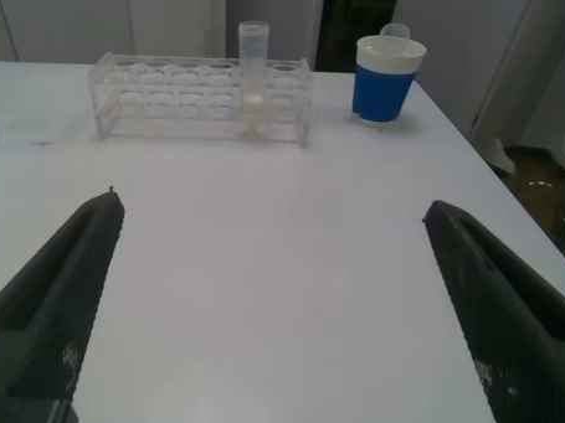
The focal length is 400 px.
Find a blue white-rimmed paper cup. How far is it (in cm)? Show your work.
Location: (390, 55)
Edges: (357, 68), (407, 89)
Span in the image = sqrt((407 - 357)^2 + (89 - 68)^2) = 54 px
Physical span: about 6.5 cm
Depth = focal length * physical span / span in the image = 400 * 6.5 / 54 = 48.1 cm
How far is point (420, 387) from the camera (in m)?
0.241
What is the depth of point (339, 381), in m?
0.242
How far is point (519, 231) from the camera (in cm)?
35.4
